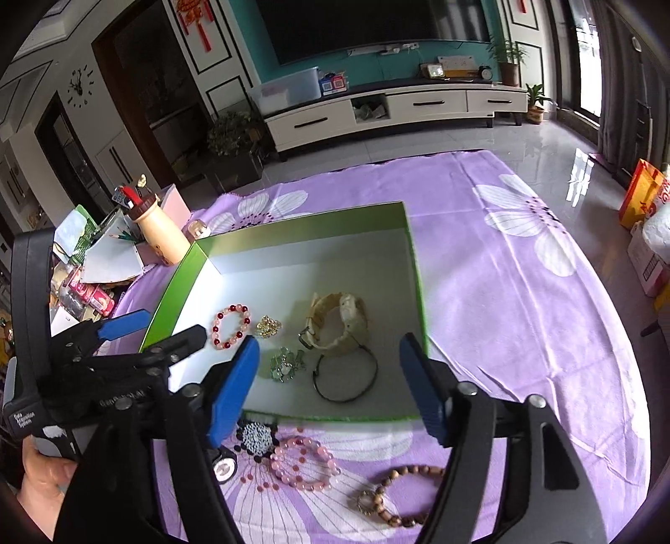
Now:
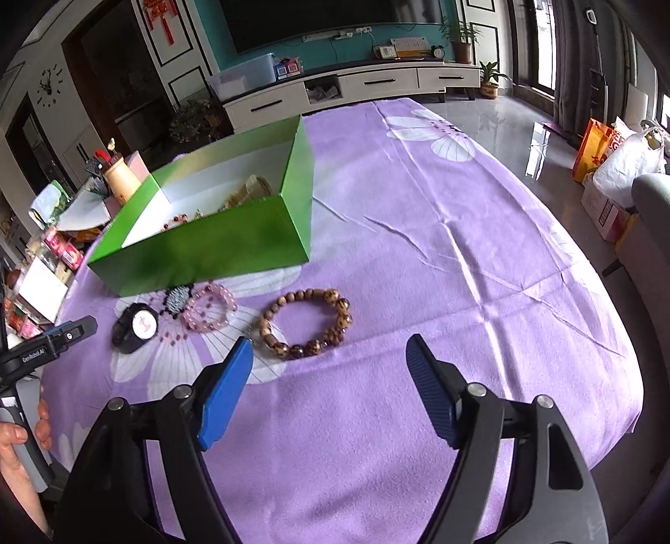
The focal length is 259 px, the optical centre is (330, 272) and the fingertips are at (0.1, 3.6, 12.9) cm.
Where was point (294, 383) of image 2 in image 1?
out of view
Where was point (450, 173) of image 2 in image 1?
[557, 297]
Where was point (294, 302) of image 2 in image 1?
[407, 474]
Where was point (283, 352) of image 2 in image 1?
[396, 524]
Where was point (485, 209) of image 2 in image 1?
[584, 355]
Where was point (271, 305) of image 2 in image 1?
[383, 478]
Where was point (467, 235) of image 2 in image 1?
[568, 395]
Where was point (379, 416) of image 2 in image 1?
out of view
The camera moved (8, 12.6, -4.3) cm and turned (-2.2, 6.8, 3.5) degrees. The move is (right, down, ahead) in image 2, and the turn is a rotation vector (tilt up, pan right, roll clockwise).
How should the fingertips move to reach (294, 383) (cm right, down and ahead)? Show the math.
Same point in image 1: out of view, so can't triangulate
Estimated depth ≈ 16.4 cm
Right of the camera ≈ -2.5 cm
Down from the camera ≈ 7.6 cm
Offset = (right, down, depth) − fingertips = (-2.5, 7.6, 16.4) − (0.1, 3.6, 12.9) = (-2.6, 4.0, 3.5) cm
Between the fingers? no
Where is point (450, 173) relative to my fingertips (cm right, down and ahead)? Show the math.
Same point in image 1: (557, 297)
Lens distortion: too large to triangulate
Estimated depth ≈ 27.3 cm
Right of the camera ≈ 14.6 cm
Down from the camera ≈ -12.1 cm
Offset = (right, down, depth) − fingertips = (14.6, -12.1, 27.3) − (0.1, 3.6, 12.9) = (14.5, -15.7, 14.4) cm
Between the fingers? no
